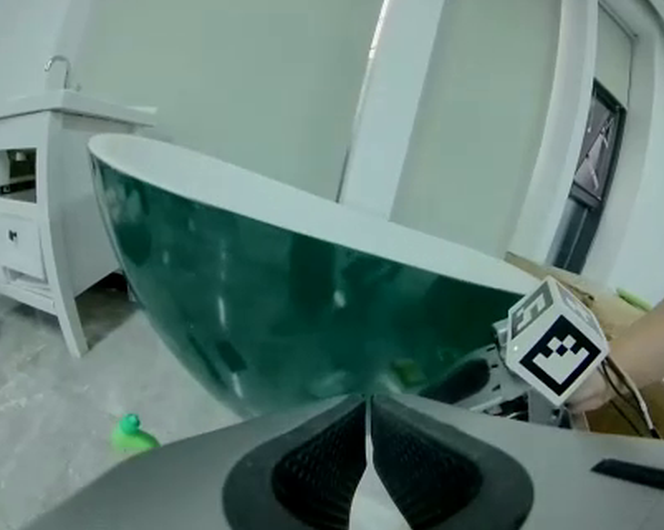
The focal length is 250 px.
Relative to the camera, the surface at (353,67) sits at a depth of 91.4 cm.
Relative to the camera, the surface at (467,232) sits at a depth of 117.3 cm.
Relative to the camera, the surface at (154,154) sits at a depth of 60.0 cm.
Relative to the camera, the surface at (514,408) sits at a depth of 17.2 cm.
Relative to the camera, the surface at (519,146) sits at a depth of 102.2 cm.
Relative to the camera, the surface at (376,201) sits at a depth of 98.2 cm.
